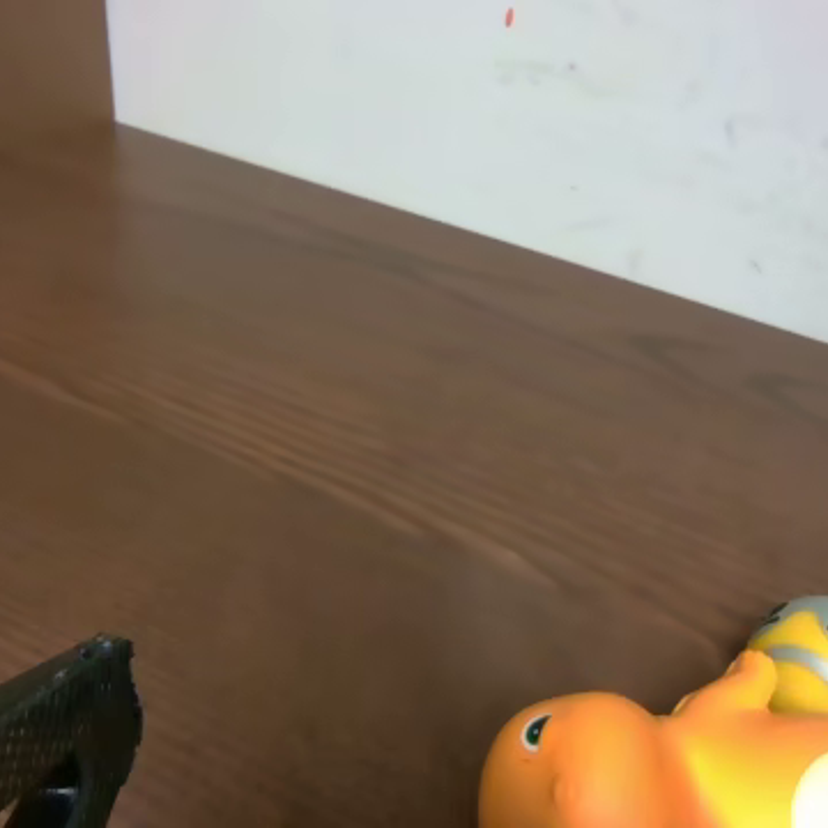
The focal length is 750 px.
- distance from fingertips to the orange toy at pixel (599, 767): 4.8 inches
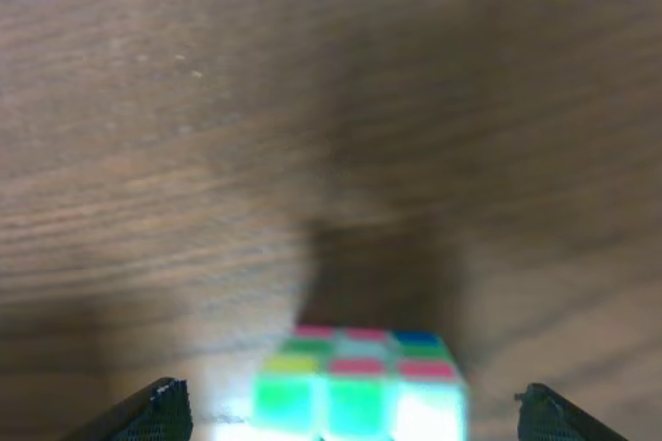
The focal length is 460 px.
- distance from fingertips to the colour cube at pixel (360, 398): 1.0 inches
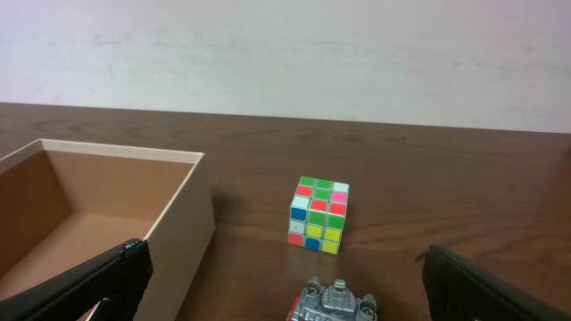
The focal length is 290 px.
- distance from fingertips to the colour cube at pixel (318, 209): 7.6 inches
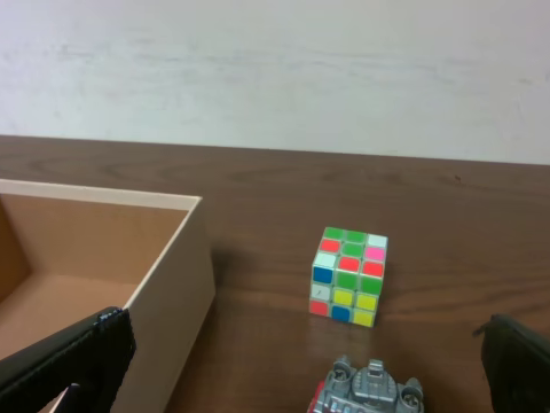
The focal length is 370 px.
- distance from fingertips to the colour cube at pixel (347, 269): 7.6 inches
